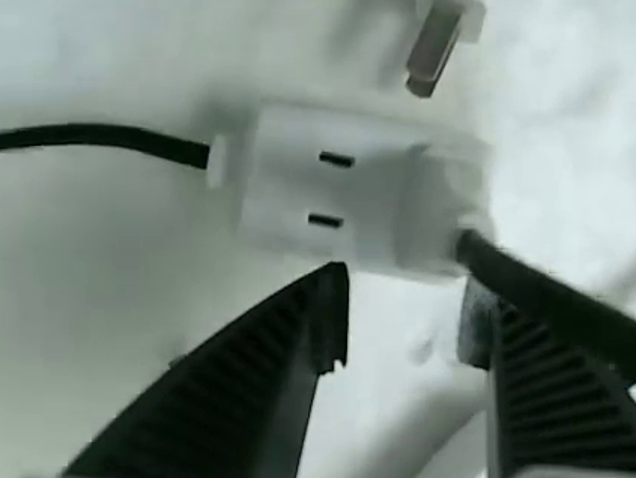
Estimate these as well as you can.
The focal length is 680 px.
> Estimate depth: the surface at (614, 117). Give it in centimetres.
13.7 centimetres
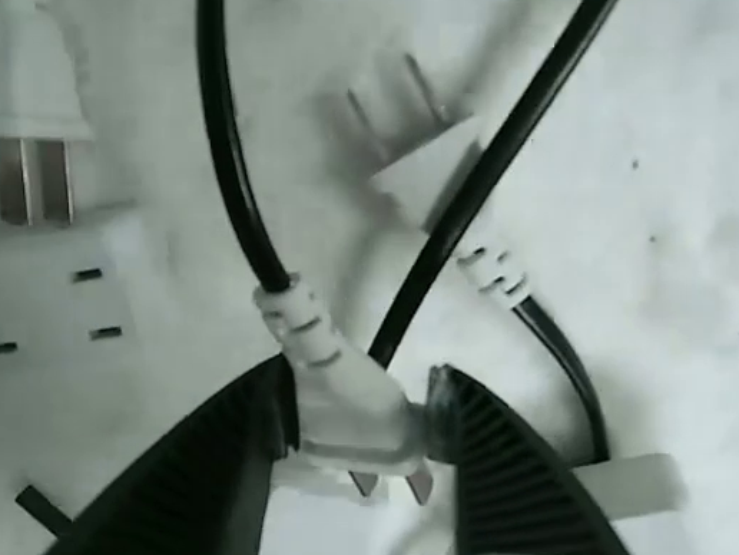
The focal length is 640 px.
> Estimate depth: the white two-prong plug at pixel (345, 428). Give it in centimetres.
12.2 centimetres
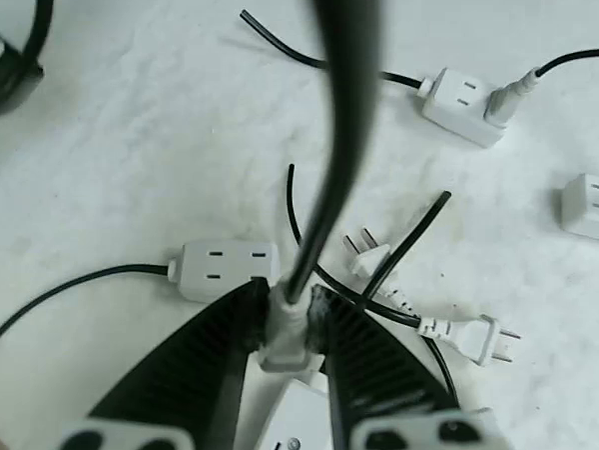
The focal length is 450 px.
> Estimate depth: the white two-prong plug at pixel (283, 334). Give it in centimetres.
12.5 centimetres
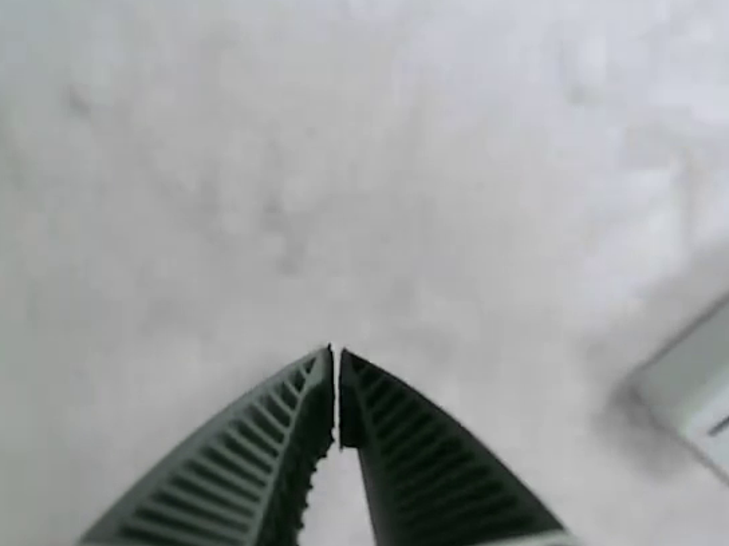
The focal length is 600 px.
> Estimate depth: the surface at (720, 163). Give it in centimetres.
13.1 centimetres
